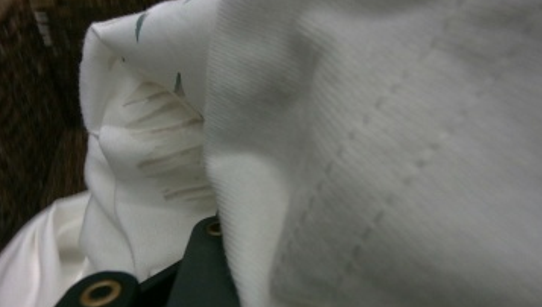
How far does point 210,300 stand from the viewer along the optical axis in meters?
0.061

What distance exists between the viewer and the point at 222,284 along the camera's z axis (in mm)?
65

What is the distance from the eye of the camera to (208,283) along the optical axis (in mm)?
66

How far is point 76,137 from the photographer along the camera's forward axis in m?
0.298

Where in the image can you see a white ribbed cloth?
(404, 160)

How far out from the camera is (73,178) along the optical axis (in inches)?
10.38
